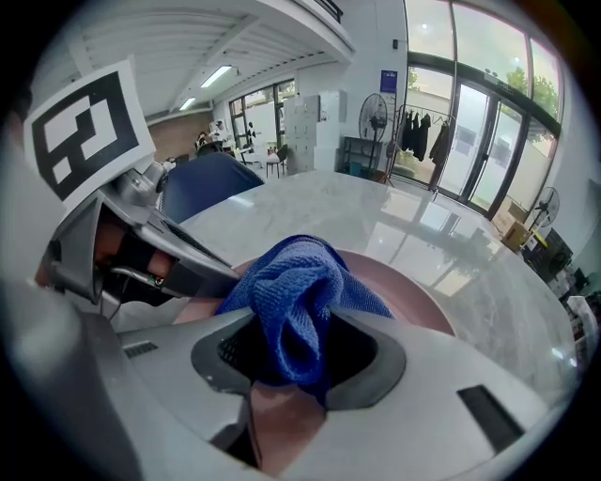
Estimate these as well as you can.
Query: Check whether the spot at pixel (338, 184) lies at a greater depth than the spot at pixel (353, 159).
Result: no
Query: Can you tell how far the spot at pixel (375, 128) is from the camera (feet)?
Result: I'd estimate 5.1 ft.
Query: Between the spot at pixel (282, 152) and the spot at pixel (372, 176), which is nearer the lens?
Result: The spot at pixel (372, 176) is the nearer one.
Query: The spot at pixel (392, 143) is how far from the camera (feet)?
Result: I'd say 5.9 ft.
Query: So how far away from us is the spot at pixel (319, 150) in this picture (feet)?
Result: 8.6 ft or so.
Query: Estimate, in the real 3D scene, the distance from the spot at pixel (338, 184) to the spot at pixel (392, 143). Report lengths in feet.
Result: Around 7.9 ft, point to point.
